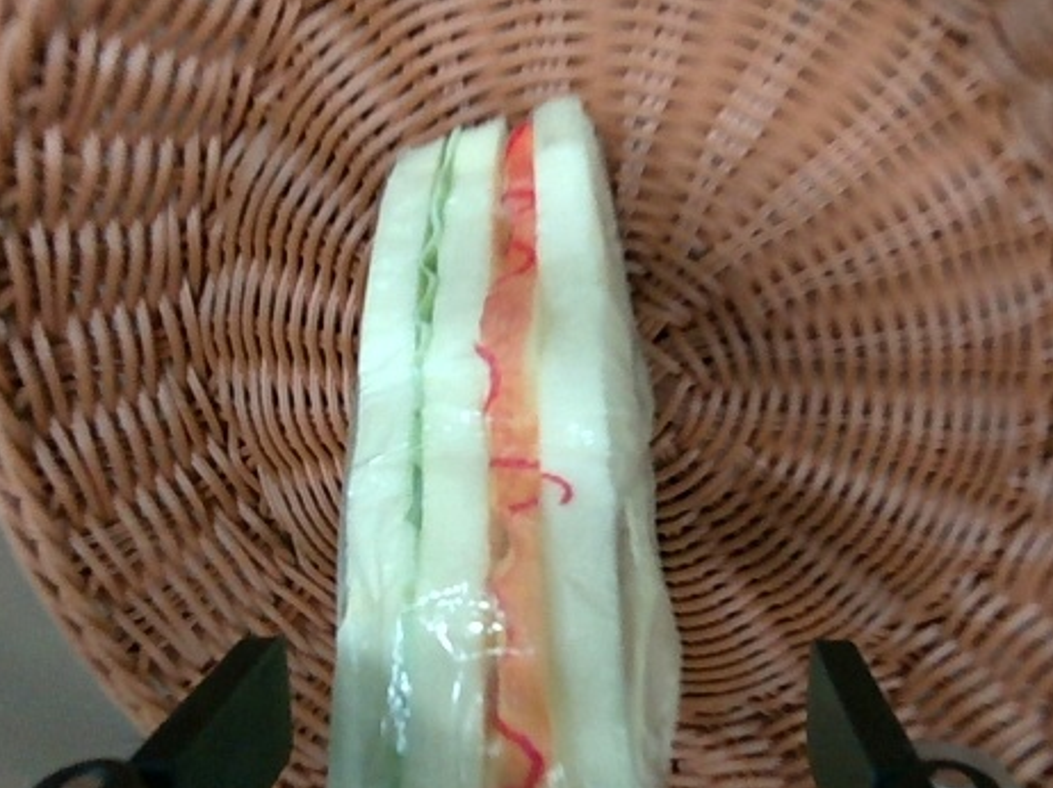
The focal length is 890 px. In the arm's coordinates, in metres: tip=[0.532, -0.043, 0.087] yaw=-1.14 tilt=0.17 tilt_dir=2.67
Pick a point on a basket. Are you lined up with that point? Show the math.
Basket: pixel (962, 101)
Where the gripper would land: (555, 652)
Gap right in the picture ≈ 0.079 m
Gap up in the picture ≈ 0.098 m
Picture right, in the arm's axes = (cos(yaw), sin(yaw)) = (cos(-1.14), sin(-1.14)) = (0.418, -0.909)
Picture up, in the arm's axes = (-sin(yaw), cos(yaw)) = (0.909, 0.418)
Move = gap right × picture right + gap up × picture up = 0.079 × (0.418, -0.909) + 0.098 × (0.909, 0.418) = (0.122, -0.031) m
New position = tip + move = (0.532, -0.043) + (0.122, -0.031) = (0.654, -0.074) m
Length of the move = √(0.122² + (-0.031)²) = 0.126 m
Lined up (within 0.02 m)? 0.126 ≥ 0.02, so no
